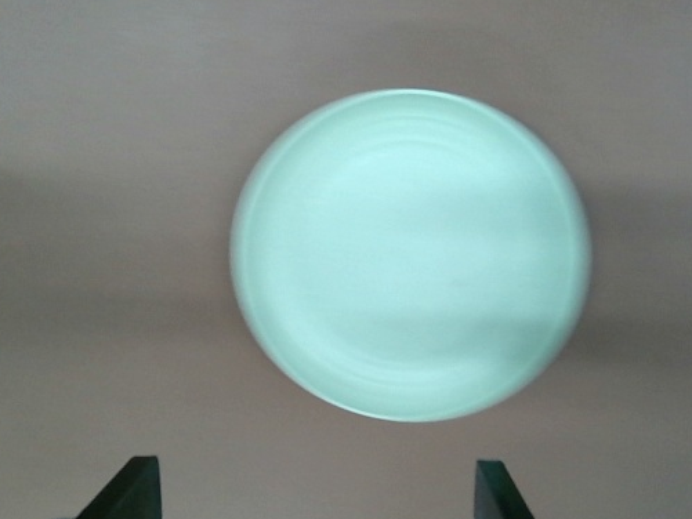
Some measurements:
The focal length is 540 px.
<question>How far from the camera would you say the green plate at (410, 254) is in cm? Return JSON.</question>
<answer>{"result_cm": 36.6}</answer>
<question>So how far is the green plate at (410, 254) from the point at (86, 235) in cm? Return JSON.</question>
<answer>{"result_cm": 24.2}</answer>
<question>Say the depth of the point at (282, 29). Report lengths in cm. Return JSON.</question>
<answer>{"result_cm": 34.7}</answer>
